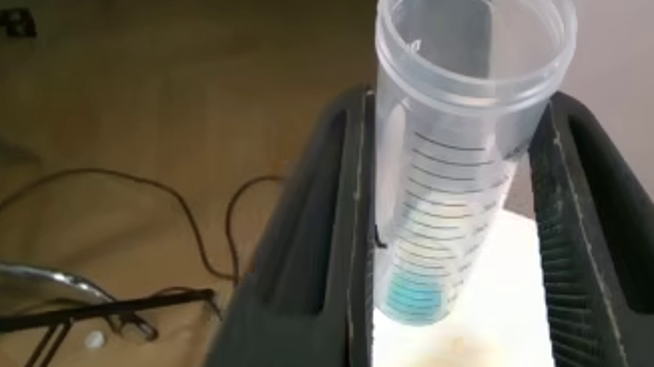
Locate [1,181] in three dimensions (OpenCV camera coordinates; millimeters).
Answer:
(-843, -9, 1773)

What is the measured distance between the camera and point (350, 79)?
1.788 meters

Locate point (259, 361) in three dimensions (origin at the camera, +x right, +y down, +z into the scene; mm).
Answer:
(-7, 20, 75)

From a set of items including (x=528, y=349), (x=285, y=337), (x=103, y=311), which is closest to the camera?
(x=285, y=337)

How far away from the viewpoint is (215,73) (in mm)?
1927

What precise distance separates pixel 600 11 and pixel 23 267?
1211 millimetres

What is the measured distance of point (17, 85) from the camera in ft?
6.901

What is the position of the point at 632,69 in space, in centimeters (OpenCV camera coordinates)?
(49.2, -18.3, 98.9)

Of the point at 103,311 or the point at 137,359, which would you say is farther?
the point at 137,359

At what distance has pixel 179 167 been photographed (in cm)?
166.1

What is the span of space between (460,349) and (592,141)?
0.144m

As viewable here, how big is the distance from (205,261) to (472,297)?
44.78 inches

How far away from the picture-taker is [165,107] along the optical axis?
1.859 m

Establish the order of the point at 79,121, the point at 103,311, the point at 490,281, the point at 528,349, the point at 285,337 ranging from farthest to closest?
the point at 79,121 > the point at 103,311 > the point at 490,281 > the point at 528,349 > the point at 285,337

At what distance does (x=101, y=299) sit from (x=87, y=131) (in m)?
0.664

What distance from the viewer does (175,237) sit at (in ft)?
4.907

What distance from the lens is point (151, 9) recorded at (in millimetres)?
2299

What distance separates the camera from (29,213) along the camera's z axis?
1.656 metres

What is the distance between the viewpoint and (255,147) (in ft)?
5.442

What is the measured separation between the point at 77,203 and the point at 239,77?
560mm

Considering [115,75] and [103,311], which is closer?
[103,311]

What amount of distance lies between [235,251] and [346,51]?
0.745m

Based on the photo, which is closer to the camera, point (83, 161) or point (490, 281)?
point (490, 281)
